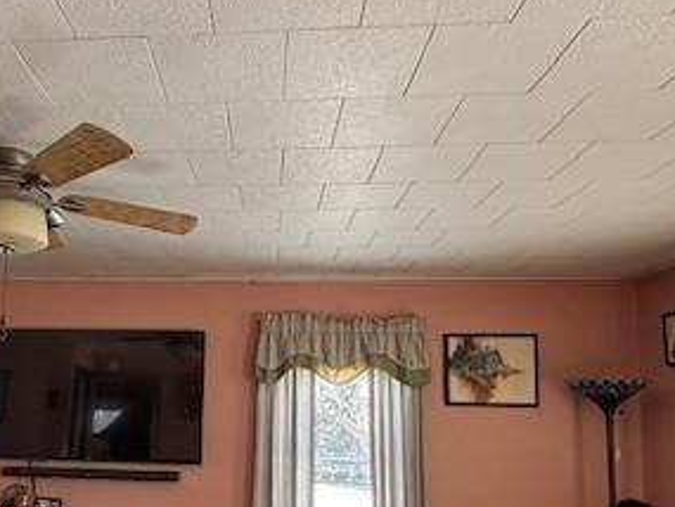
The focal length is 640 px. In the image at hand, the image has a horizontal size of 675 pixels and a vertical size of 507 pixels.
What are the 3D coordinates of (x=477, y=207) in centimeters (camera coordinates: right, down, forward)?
(54, -16, 289)

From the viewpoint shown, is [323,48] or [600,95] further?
[600,95]

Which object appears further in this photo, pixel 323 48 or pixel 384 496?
pixel 384 496

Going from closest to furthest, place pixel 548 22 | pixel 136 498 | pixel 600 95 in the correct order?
pixel 548 22
pixel 600 95
pixel 136 498

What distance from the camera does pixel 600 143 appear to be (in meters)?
2.30

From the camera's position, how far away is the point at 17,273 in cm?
389

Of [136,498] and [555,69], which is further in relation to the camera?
[136,498]

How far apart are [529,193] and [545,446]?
205 cm

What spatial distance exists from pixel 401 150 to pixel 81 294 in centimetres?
268

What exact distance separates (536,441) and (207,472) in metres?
2.04

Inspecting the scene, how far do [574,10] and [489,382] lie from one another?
2961 millimetres

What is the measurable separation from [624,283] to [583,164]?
2.19 metres

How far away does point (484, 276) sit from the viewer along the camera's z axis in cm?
426

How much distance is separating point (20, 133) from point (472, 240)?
224 centimetres

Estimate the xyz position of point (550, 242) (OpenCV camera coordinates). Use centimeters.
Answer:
(100, -1, 350)

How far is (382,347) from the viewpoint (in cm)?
406

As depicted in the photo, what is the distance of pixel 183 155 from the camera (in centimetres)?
215

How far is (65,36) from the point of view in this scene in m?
1.48

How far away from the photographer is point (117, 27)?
1.46 meters

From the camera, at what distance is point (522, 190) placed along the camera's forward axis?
271 centimetres

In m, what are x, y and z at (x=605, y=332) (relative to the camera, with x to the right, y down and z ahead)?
(1.57, 0.53, 4.32)

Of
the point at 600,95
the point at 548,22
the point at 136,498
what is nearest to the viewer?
the point at 548,22

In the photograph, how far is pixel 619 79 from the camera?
74.6 inches
